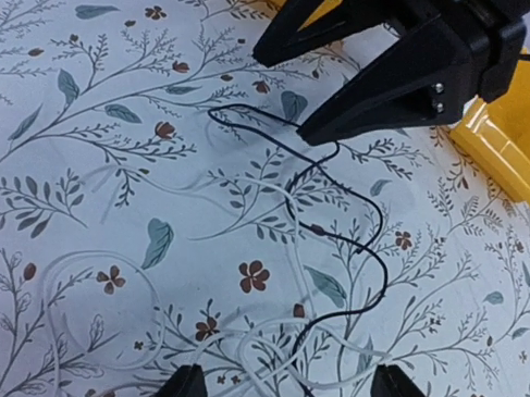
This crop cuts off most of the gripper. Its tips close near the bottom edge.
left/right shift for the yellow bin at (515, 157) = right 0.19 m
the yellow bin at (515, 157) ahead of fingertips along the gripper's pointing direction = 0.20 m
